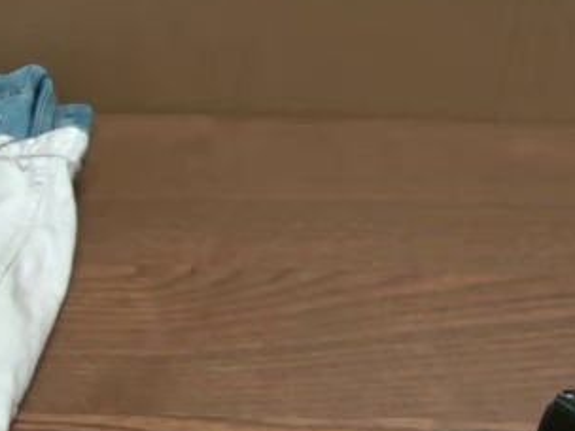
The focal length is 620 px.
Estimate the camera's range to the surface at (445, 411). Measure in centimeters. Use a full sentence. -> Seen from the camera, the surface at (445, 411) lies at a depth of 31.7 centimeters.
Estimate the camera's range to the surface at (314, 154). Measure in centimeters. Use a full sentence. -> Seen from the camera, the surface at (314, 154) lies at a depth of 55.9 centimeters.
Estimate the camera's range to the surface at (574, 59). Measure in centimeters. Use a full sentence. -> Seen from the camera, the surface at (574, 59) lies at a depth of 59.7 centimeters.
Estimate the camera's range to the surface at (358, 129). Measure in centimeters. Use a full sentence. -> Seen from the camera, the surface at (358, 129) lies at a depth of 60.5 centimeters.
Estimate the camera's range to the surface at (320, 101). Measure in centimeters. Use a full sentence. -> Seen from the camera, the surface at (320, 101) lies at a depth of 62.0 centimeters.
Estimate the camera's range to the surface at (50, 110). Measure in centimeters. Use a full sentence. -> Seen from the camera, the surface at (50, 110) lies at a depth of 53.6 centimeters.
